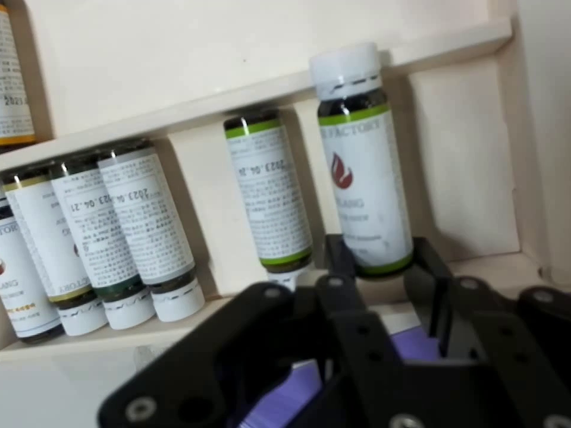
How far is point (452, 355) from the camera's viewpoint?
0.397 ft

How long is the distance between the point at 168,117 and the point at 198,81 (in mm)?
26

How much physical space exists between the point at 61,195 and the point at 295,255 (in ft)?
0.338

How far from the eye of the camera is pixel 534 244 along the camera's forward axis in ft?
0.528

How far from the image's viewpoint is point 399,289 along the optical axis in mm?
174

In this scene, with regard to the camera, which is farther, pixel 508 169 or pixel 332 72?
pixel 508 169

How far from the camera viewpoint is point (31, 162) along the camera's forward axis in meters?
0.188

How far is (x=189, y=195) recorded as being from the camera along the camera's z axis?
201mm

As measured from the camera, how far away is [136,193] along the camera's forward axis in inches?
7.21

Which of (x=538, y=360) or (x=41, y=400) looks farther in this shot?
(x=41, y=400)

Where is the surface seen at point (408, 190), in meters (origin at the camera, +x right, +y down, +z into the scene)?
(0.051, -0.010, 0.180)

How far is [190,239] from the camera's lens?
8.10 inches

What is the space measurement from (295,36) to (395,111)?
0.050 metres

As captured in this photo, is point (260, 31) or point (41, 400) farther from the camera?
point (41, 400)

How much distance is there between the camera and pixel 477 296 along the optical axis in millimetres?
119

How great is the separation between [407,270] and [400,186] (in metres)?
0.031

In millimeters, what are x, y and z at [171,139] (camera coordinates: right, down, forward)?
(-51, -33, 196)

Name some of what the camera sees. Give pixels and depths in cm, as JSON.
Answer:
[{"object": "green-banded bottle", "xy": [367, 189], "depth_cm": 14.4}]
